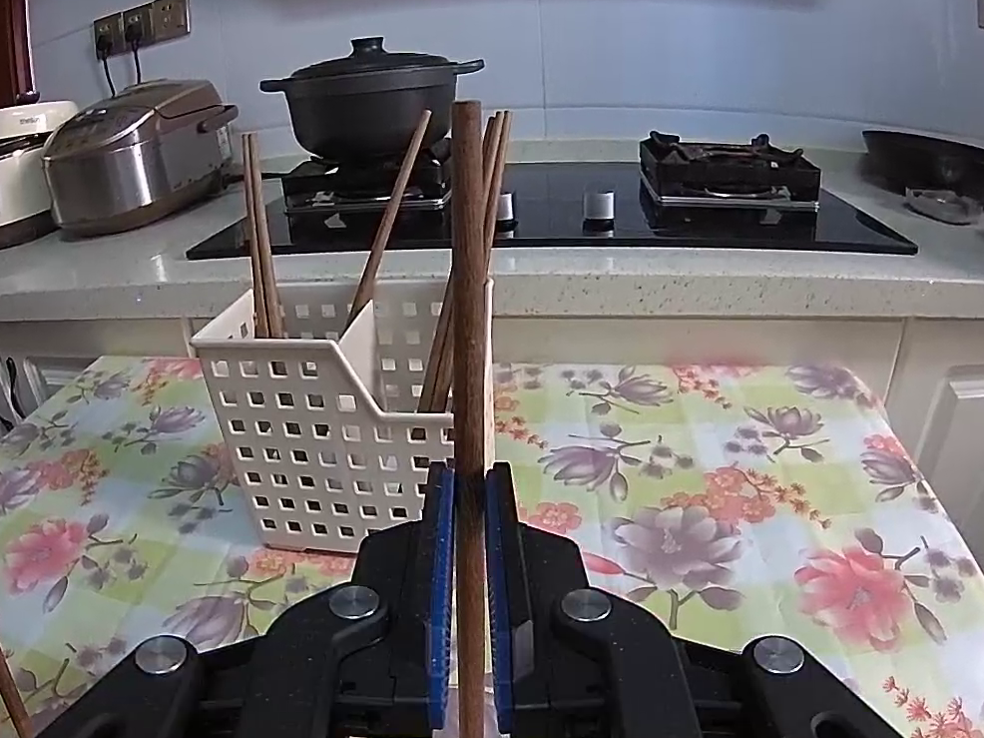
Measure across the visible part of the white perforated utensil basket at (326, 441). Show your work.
Real size ~ 16.0 cm
Edge pixels: (316, 283), (332, 551)
Apparent size = sqrt((332 - 316)**2 + (551 - 283)**2) = 268 px
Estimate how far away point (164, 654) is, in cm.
6.5
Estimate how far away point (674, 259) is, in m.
0.521
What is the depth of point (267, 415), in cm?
30.8
